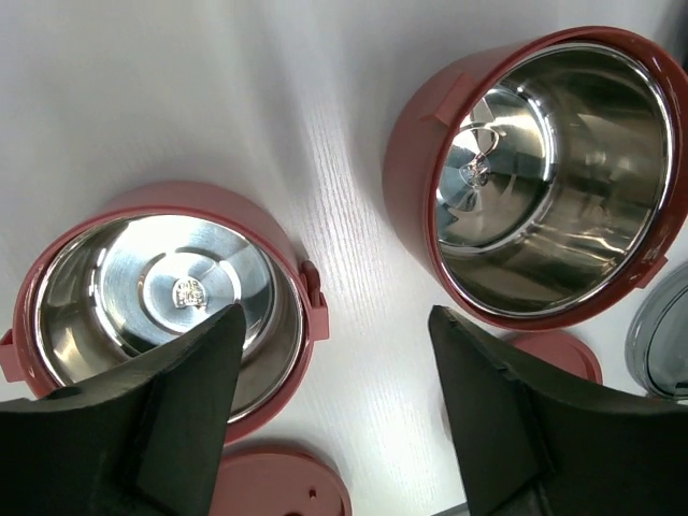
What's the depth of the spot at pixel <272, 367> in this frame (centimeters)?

25.6 centimeters

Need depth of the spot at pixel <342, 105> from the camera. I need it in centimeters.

25.0 centimeters

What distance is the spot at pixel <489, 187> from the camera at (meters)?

0.287 meters

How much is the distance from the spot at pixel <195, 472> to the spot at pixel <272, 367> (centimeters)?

15.6 centimeters

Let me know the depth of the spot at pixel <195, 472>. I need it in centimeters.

10.2 centimeters

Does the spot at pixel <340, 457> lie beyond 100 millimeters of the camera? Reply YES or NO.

YES

